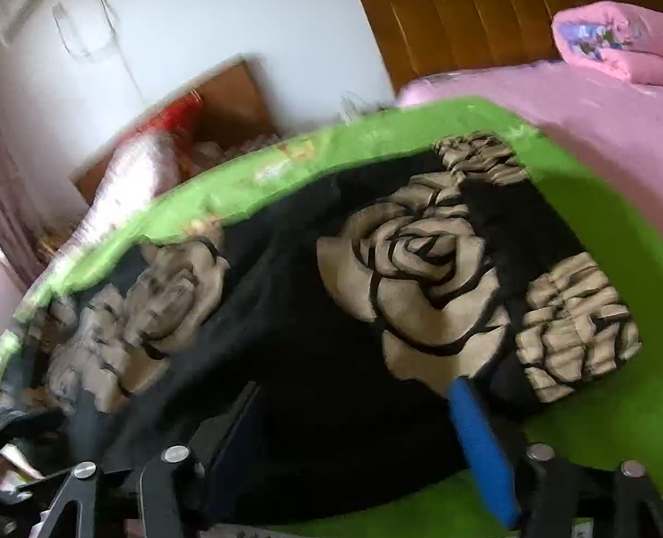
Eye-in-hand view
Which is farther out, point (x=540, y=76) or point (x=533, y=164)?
point (x=540, y=76)
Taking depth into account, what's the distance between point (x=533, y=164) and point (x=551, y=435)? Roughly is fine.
roughly 9 inches
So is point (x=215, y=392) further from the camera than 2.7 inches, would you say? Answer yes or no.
yes
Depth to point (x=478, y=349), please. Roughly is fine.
roughly 4 inches
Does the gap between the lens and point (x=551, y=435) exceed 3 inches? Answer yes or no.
yes
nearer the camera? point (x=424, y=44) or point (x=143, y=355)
point (x=143, y=355)
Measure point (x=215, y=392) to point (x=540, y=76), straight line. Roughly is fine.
roughly 50 inches
